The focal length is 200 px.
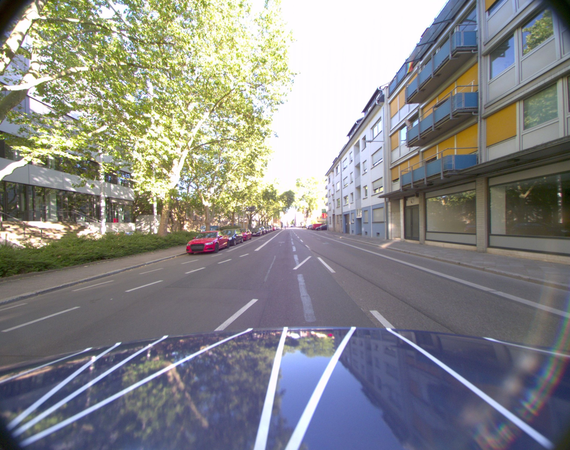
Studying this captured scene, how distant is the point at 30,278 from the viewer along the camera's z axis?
263 inches

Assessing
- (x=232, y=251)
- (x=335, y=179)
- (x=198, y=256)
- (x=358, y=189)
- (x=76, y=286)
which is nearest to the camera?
(x=76, y=286)

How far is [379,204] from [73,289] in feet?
67.3

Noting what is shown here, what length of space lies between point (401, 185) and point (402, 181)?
0.23m

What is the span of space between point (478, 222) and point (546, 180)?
273 centimetres

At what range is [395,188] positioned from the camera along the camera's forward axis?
53.6 ft

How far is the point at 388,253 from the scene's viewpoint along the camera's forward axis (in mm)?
11438

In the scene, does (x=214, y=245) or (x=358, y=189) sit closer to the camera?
(x=214, y=245)

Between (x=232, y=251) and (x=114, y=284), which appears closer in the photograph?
(x=114, y=284)

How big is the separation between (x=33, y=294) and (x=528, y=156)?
15236 mm

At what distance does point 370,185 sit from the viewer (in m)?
21.1

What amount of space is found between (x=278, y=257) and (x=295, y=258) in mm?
1049

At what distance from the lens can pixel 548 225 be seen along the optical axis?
12721 millimetres

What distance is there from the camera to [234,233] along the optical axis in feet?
61.4

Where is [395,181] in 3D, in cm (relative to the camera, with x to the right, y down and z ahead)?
(917, -381, 1676)

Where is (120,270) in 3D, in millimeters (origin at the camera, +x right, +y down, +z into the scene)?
(-6910, 1804, 8354)

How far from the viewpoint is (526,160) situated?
21.8 feet

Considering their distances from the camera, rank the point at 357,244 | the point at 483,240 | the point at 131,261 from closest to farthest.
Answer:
1. the point at 483,240
2. the point at 131,261
3. the point at 357,244

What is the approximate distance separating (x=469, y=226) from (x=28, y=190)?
110 ft

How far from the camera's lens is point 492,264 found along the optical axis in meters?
7.41

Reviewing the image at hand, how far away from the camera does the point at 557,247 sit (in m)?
6.57

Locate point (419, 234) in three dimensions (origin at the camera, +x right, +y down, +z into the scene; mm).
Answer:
(8952, 485, 13426)

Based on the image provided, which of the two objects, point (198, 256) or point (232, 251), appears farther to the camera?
point (232, 251)
